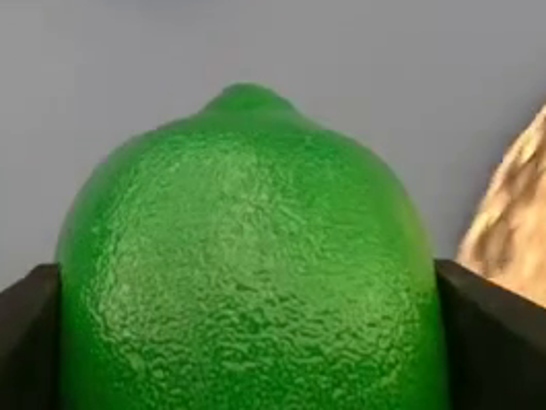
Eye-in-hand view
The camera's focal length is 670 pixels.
The distance between the lens and the spot at [279, 340] is 86 mm.
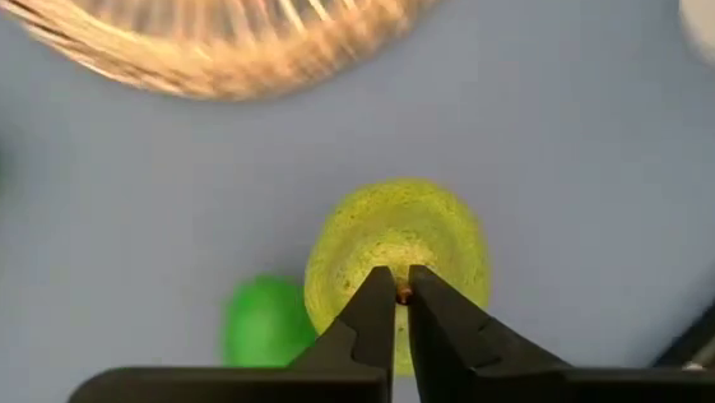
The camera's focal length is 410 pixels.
The distance between the lens and the spot at [154, 307] is 288 mm.
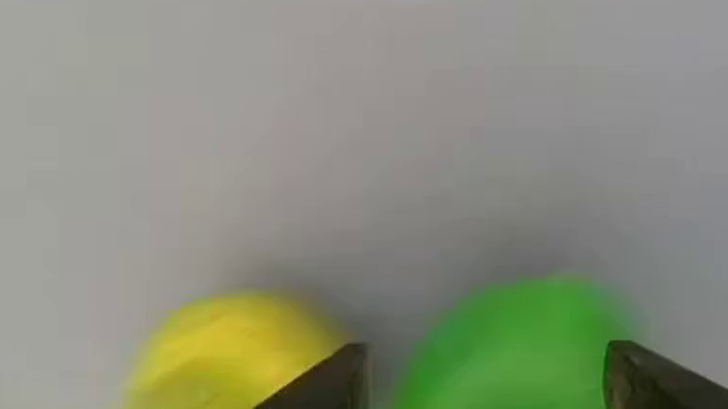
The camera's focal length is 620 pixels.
The distance between the lens and the spot at [574, 207] is 181 mm.
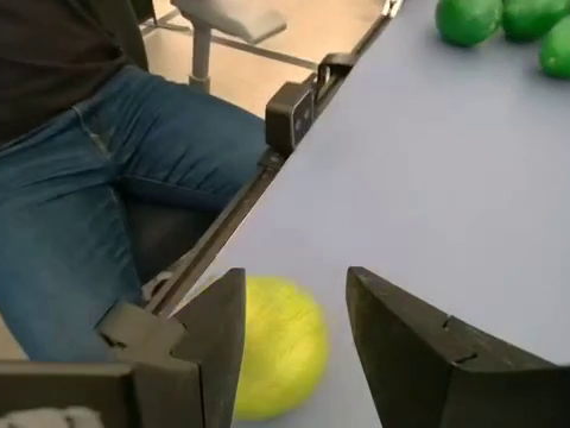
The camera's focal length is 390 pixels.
The distance between the lens and the spot at [177, 37] is 1891 mm.
